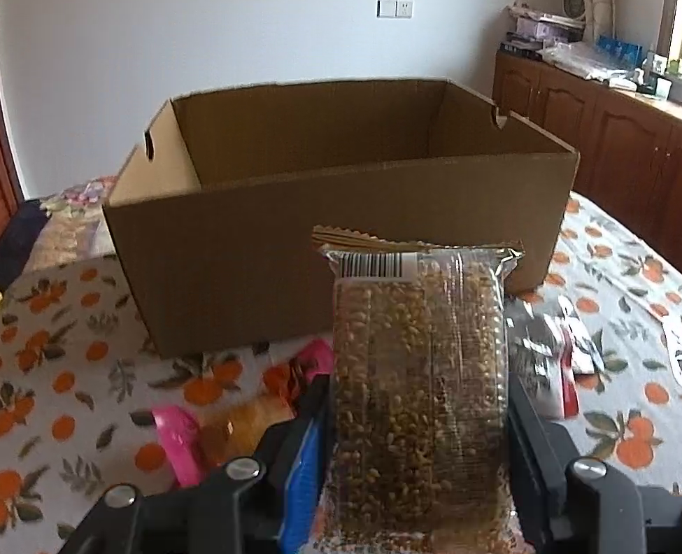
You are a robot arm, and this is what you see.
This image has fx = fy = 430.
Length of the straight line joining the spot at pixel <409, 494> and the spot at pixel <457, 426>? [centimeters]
2.0
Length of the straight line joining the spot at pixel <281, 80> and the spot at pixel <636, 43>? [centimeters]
167.5
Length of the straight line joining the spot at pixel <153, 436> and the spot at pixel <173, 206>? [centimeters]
13.5
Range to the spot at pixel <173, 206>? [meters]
0.213
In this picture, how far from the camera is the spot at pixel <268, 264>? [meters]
0.251
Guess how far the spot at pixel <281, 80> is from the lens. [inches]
72.3
